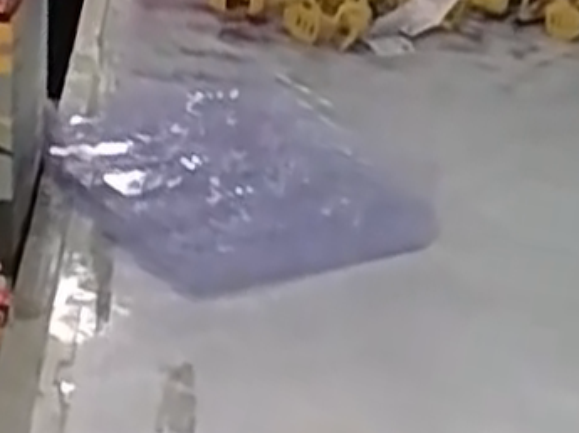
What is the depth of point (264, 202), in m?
0.855
